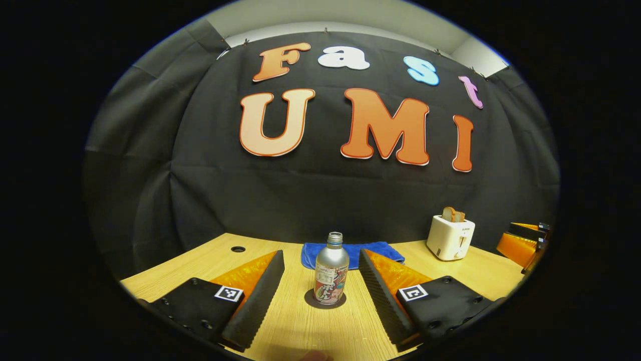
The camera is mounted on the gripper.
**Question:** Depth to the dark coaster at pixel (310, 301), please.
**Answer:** Roughly 0.261 meters.

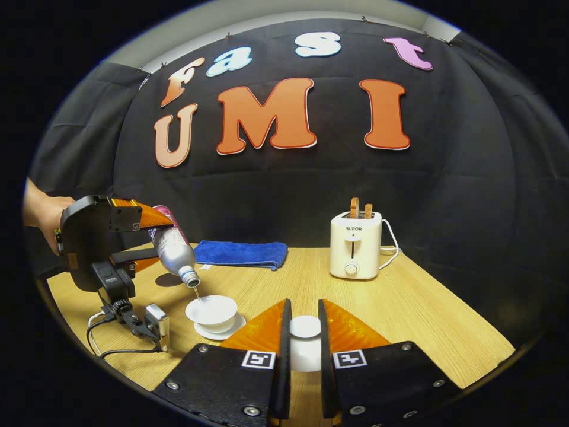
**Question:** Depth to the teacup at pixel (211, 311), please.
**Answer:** Roughly 0.222 meters.

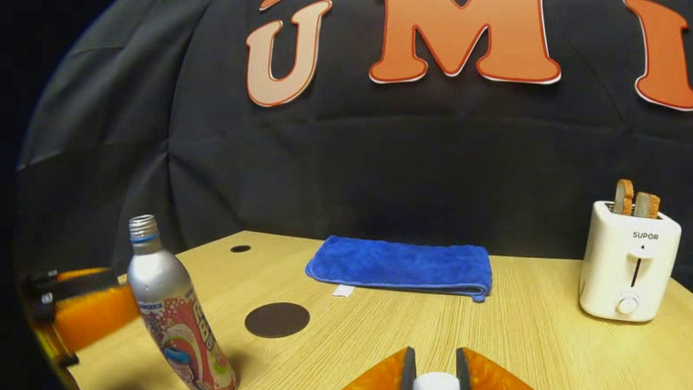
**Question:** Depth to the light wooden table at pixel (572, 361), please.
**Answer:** Roughly 0.176 meters.

